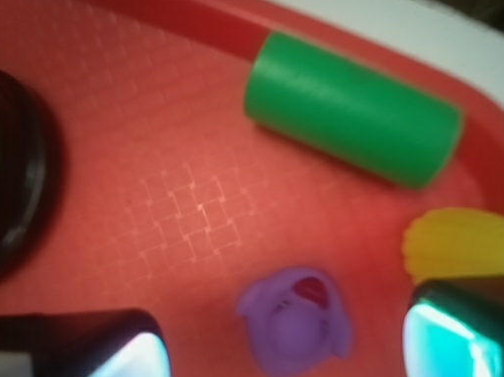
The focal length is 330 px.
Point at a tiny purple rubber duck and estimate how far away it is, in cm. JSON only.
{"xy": [299, 327], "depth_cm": 9.0}
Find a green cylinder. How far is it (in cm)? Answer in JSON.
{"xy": [328, 102], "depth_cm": 9.3}
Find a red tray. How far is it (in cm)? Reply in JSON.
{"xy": [187, 203], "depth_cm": 11.5}
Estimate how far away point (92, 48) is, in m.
0.121
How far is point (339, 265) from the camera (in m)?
0.113
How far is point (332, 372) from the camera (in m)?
0.109
